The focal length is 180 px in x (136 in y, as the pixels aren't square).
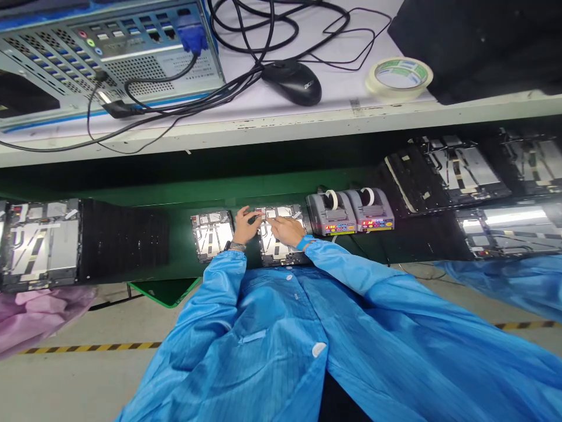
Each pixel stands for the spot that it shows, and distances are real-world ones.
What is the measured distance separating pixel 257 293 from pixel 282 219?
0.831 feet

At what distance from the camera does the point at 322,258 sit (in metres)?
0.443

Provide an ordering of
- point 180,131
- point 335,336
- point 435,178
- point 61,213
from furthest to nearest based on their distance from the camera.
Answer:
point 435,178
point 61,213
point 180,131
point 335,336

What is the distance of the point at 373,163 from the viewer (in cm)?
66.2

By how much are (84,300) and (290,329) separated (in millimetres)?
1247

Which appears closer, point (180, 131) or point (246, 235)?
point (180, 131)

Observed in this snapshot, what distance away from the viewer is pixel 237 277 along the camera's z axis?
0.439 metres

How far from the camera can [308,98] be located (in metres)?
0.310

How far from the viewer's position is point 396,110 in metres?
0.320

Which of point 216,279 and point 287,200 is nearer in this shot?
point 216,279

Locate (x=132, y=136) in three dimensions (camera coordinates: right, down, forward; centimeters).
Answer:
(-25.5, -16.8, 29.2)

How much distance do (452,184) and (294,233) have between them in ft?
1.352

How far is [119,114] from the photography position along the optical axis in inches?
11.15

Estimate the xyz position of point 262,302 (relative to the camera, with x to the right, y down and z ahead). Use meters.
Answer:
(-0.040, 0.248, 0.371)

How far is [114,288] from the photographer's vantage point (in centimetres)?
131.1

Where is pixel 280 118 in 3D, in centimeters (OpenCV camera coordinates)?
(-0.3, -20.4, 31.1)

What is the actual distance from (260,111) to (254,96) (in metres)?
0.041

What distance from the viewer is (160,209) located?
650 mm

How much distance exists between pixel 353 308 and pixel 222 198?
0.643 metres

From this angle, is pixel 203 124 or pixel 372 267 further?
pixel 372 267

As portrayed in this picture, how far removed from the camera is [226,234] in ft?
2.205

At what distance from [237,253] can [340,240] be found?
41.7 cm

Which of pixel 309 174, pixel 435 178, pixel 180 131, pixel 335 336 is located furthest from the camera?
pixel 309 174
